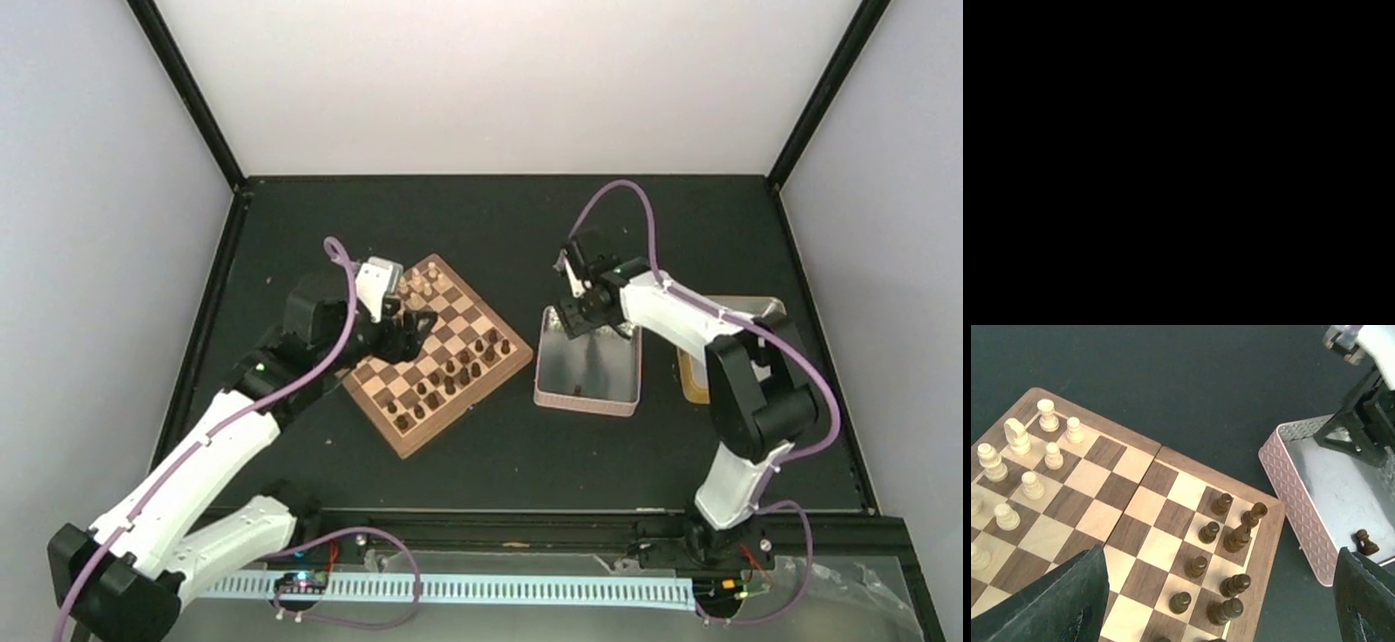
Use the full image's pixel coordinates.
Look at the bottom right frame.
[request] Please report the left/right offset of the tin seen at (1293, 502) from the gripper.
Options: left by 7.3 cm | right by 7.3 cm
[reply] right by 7.3 cm
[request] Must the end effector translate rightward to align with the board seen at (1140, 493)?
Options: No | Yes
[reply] No
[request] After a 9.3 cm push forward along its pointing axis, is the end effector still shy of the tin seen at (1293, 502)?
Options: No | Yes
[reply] Yes
